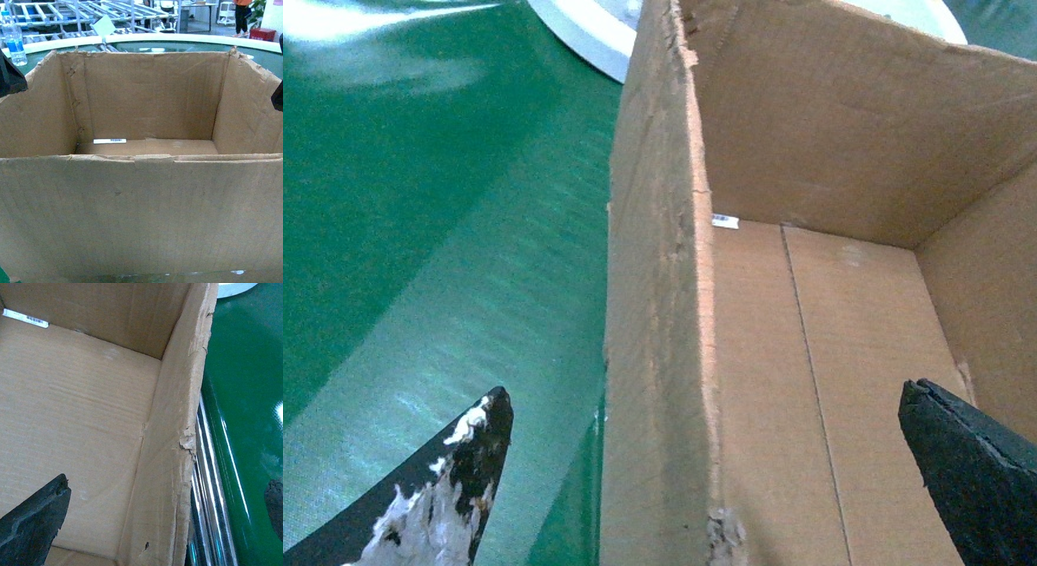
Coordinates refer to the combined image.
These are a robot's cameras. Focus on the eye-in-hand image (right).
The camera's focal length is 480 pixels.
From the fingertips, the distance to the dark green conveyor at column 425, row 236 comes to 0.313 metres.
